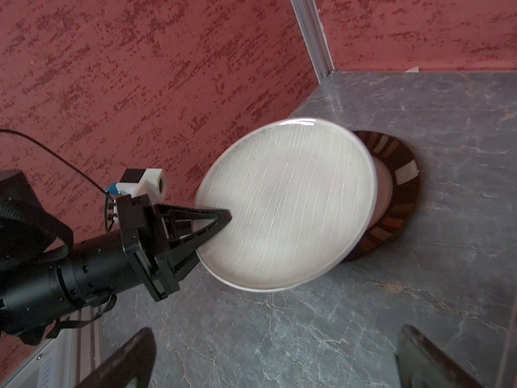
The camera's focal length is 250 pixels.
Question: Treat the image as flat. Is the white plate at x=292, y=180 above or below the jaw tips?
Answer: above

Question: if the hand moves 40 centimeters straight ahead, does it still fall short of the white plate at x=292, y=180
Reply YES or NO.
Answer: NO

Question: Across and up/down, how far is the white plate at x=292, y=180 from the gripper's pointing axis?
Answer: 2.6 centimeters right, 2.1 centimeters down

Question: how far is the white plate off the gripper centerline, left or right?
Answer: 2.6 centimeters right

